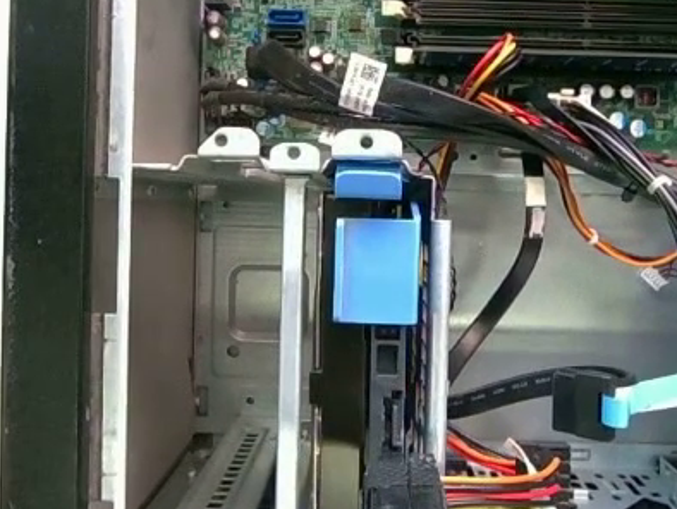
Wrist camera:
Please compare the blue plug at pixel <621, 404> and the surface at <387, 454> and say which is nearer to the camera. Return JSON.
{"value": "blue plug at pixel <621, 404>"}
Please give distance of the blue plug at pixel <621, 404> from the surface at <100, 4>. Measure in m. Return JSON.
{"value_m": 0.146}
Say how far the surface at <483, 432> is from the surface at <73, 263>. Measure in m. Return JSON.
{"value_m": 0.233}
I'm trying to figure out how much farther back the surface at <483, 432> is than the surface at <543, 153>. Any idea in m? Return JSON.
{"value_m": 0.084}
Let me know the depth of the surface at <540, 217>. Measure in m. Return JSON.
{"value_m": 0.260}
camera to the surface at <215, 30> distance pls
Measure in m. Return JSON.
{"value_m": 0.297}
